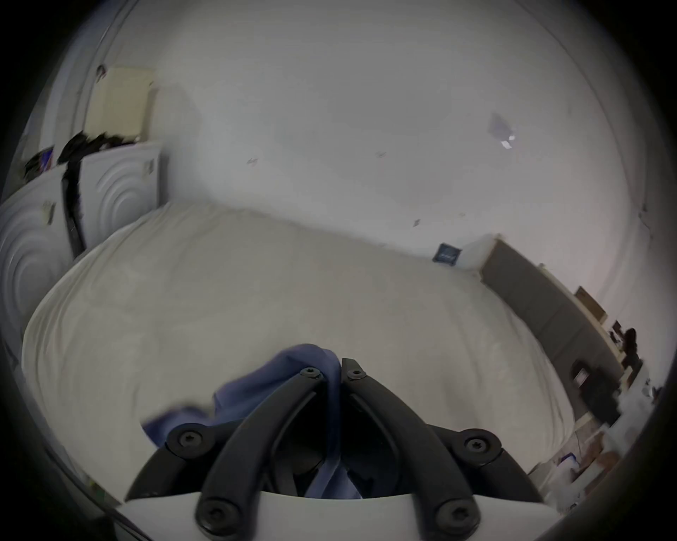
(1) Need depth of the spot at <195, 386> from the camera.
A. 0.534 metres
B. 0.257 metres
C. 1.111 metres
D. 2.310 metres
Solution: B. 0.257 metres
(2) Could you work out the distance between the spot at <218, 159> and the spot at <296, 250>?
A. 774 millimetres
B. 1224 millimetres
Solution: A. 774 millimetres
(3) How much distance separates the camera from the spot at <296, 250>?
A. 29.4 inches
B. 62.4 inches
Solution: A. 29.4 inches
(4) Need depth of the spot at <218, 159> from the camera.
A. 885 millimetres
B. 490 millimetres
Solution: A. 885 millimetres
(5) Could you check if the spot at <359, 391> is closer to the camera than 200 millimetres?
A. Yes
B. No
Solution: A. Yes
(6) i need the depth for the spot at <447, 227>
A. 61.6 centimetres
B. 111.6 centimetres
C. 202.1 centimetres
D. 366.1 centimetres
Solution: B. 111.6 centimetres
